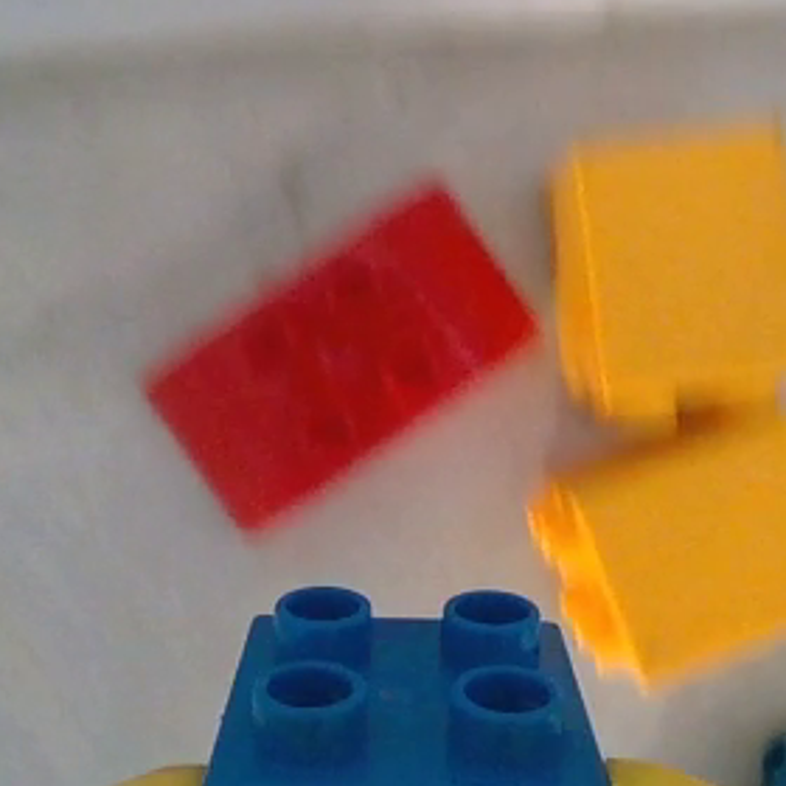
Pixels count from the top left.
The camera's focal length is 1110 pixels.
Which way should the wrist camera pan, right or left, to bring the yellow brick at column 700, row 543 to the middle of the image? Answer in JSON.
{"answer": "right"}
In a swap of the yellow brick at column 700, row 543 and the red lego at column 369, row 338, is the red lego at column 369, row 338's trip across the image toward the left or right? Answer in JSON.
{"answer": "right"}
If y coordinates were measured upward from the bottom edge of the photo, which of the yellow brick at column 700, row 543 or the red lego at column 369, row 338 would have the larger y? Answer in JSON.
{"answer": "the red lego"}
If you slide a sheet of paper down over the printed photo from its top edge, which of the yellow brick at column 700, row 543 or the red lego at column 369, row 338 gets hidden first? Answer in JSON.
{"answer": "the red lego"}
